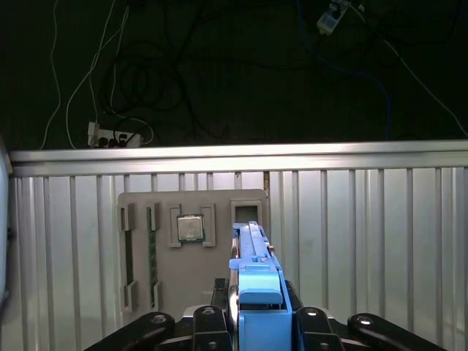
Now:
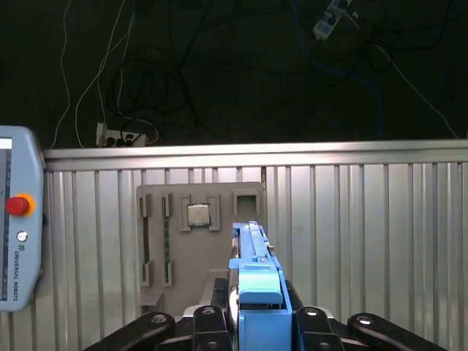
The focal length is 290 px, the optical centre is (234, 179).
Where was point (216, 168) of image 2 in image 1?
[211, 173]
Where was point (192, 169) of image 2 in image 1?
[183, 174]
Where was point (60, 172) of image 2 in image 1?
[30, 178]
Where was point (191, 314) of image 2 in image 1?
on the gripper
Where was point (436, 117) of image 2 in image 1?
[446, 115]
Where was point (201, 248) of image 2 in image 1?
[193, 266]
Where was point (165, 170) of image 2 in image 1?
[152, 175]
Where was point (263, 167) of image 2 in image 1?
[266, 172]
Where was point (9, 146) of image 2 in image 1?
out of view
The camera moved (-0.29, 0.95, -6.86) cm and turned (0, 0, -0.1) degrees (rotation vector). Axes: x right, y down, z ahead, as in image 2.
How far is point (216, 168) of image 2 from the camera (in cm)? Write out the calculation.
Match in image 1: (211, 173)
Lens distortion: small
Corrected for the turn = (211, 173) rotated by (0, 0, 0.1) degrees = (211, 173)
Disparity in x = 211 - 216 = -5 px, too small to triangulate
Estimated depth ≈ 47.9 cm
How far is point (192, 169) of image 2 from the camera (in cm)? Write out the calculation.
Match in image 1: (183, 174)
Lens distortion: small
Corrected for the turn = (183, 174) rotated by (0, 0, 0.1) degrees = (183, 174)
Disparity in x = 183 - 192 = -9 px, too small to triangulate
Estimated depth ≈ 48.0 cm
